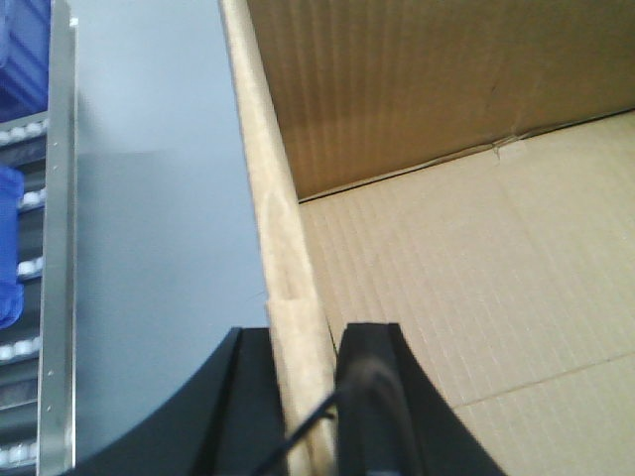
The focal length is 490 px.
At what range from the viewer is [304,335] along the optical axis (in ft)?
0.31

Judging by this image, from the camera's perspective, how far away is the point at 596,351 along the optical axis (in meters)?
0.29

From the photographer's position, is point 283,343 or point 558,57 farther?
point 558,57

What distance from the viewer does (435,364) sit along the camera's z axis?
0.935 feet

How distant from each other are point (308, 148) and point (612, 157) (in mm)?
215

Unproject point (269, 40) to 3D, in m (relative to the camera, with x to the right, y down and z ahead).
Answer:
(-0.016, -0.076, 0.211)

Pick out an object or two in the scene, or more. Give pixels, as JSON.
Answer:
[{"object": "rack rail", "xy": [58, 248]}]

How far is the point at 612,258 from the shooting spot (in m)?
0.32

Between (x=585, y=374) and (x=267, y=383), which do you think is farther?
(x=585, y=374)

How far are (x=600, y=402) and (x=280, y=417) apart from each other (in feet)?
0.85

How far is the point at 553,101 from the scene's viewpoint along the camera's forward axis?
31.1 centimetres

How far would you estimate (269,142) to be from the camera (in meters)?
0.12

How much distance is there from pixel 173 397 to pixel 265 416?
1.6cm

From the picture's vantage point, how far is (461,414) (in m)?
0.27

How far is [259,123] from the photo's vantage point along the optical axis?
0.12 metres

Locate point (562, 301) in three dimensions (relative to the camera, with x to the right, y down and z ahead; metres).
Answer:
(0.155, 0.051, 0.299)

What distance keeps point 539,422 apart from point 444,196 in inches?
5.56
